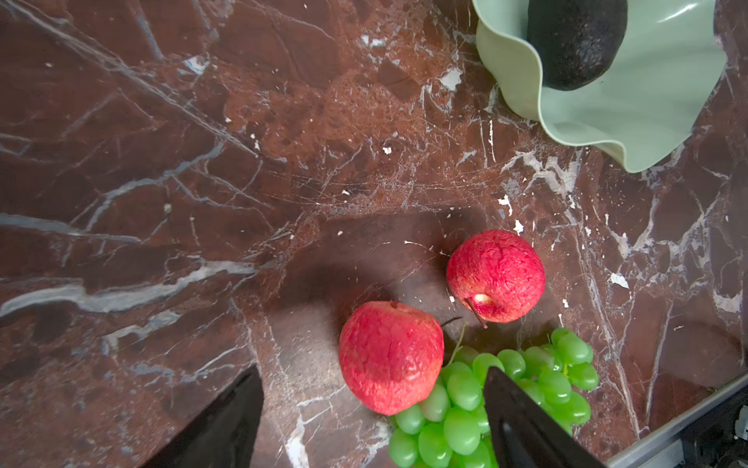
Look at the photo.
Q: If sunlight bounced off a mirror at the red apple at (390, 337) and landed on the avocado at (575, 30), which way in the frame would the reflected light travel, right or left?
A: Right.
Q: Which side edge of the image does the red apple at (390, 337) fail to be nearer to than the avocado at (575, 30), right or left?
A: Right.
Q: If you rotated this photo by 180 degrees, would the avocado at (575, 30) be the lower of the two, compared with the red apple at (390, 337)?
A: Yes.
